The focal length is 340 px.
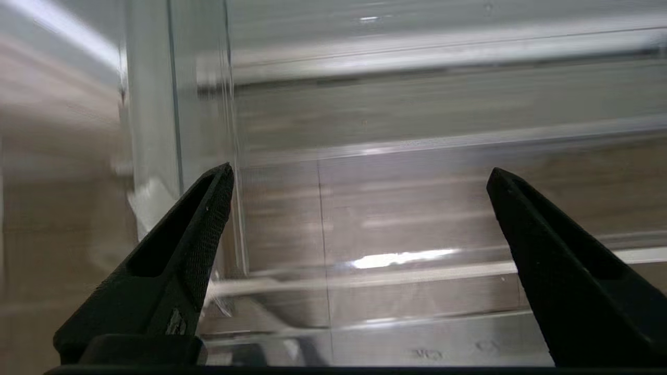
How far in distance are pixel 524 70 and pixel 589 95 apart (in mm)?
62

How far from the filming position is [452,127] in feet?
1.001

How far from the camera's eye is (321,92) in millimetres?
308

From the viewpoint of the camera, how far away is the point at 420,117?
0.306m

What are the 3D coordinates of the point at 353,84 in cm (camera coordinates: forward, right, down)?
(30.7, 1.6, -9.0)

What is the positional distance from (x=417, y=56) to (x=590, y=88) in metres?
0.166

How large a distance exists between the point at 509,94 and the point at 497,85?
13 mm

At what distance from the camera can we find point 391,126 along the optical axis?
30.6cm

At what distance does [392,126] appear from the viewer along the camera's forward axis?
0.306m

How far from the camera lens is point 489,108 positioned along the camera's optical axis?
30.6cm

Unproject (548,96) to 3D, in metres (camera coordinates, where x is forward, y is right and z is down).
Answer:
(0.307, 0.191, -0.079)

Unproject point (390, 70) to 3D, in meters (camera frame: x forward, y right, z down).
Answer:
(0.297, 0.048, -0.099)

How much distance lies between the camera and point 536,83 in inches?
12.09

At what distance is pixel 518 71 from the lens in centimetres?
30.8

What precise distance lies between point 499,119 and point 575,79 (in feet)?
0.254

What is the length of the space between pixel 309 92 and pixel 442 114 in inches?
4.73

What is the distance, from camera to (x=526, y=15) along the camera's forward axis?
25.7 cm

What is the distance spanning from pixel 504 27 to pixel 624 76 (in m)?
0.140
